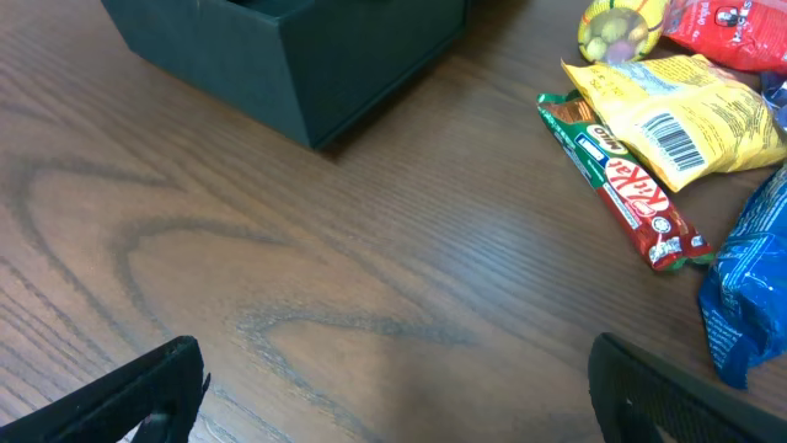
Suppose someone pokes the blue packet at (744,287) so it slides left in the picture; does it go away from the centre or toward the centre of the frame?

Toward the centre

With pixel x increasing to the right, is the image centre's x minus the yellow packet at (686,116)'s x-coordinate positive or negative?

Negative

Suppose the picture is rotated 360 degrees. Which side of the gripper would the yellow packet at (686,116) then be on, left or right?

Right

